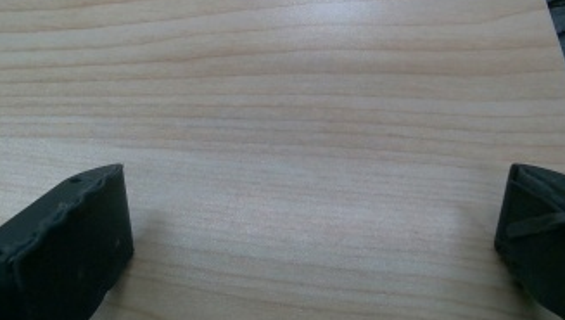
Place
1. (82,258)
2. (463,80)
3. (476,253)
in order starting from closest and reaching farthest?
(82,258), (476,253), (463,80)

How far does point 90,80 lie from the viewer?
0.120 m

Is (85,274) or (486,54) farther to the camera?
(486,54)

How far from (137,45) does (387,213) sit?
0.319 ft

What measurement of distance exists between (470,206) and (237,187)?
0.207 ft

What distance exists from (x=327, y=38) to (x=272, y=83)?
0.026 m

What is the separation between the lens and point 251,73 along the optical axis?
12.0cm

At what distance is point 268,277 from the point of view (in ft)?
0.308

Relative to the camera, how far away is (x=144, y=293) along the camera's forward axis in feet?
0.304

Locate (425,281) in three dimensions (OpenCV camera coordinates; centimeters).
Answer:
(3.5, 3.0, 9.3)

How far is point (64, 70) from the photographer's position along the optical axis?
0.401ft

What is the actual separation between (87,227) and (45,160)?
0.177 ft

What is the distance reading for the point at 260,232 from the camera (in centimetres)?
9.9

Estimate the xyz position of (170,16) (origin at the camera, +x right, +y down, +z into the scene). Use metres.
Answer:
(-0.040, -0.051, 0.131)

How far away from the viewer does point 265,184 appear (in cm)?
10.4

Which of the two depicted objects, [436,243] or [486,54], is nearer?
[436,243]

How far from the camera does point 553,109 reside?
0.113m

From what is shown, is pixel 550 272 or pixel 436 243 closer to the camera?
pixel 550 272

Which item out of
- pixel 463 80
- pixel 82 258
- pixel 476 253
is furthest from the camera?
pixel 463 80

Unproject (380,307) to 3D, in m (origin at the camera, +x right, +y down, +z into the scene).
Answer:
(0.024, 0.035, 0.090)

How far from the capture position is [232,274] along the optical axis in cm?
9.4

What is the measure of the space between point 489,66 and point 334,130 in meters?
0.056

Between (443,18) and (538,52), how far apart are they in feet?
0.106
